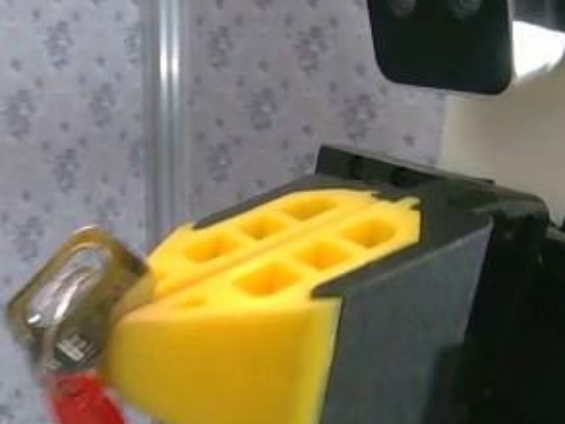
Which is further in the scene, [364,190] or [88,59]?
[88,59]

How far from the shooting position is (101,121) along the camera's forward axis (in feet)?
2.813

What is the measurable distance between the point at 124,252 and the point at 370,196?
0.185ft

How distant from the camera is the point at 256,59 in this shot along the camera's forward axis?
2.814 feet

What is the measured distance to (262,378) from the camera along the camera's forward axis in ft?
0.406

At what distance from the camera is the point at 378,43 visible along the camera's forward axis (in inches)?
7.12

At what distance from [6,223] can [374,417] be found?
694mm

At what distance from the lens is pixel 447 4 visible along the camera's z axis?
0.161 meters

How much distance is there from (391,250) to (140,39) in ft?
2.647

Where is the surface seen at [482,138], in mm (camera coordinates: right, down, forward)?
(47, -17, 186)

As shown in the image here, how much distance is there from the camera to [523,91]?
17.6 centimetres

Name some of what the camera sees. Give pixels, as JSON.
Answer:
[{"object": "keyring", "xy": [76, 318]}]

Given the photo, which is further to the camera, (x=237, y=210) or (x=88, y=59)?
(x=88, y=59)

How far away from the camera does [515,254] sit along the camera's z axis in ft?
0.503

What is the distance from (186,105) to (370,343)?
813 mm

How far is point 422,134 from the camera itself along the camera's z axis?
773mm

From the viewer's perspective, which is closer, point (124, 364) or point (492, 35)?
point (124, 364)

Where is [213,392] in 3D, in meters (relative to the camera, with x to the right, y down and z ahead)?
(-0.012, 0.030, 0.125)
